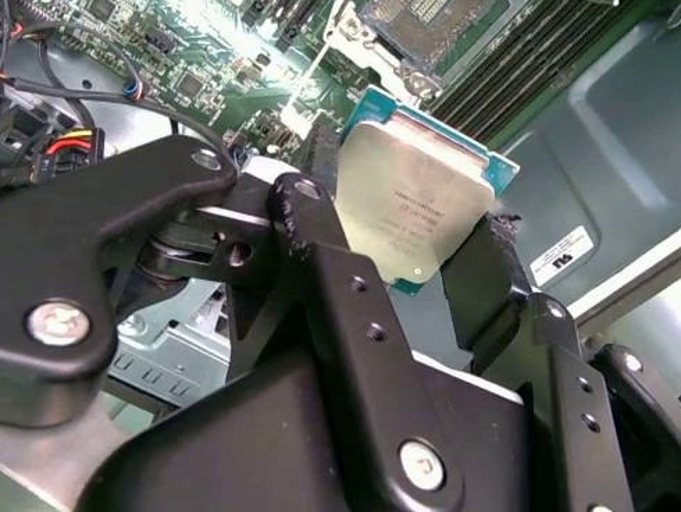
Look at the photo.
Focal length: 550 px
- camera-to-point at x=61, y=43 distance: 308 mm
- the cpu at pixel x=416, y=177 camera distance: 140 mm
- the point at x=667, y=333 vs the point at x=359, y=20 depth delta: 91 mm
